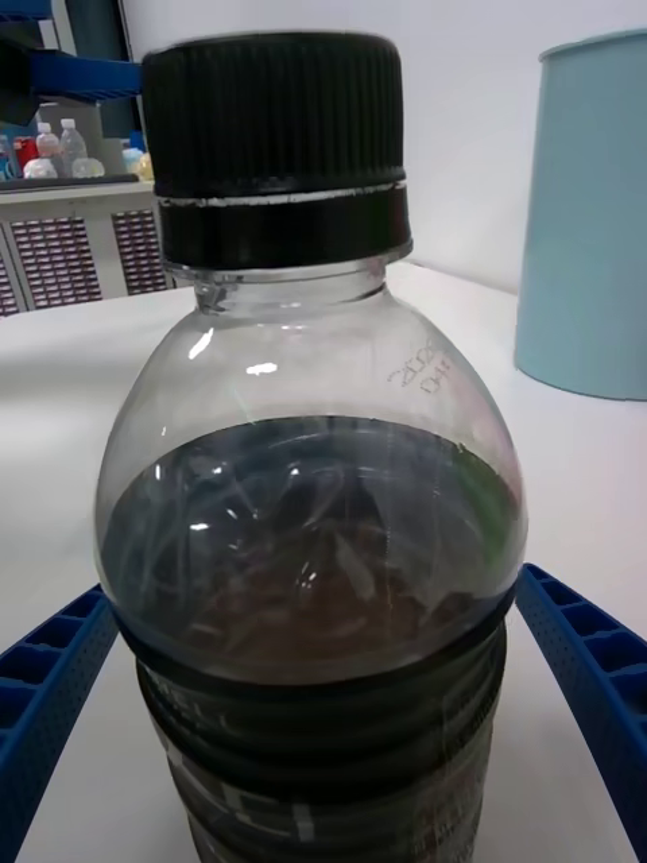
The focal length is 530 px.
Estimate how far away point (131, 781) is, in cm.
16.6
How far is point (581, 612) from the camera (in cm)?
12.0
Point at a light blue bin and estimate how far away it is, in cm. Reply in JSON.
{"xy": [582, 304], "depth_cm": 36.4}
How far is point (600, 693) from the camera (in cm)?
9.5
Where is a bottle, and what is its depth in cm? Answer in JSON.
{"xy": [344, 672], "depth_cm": 8.0}
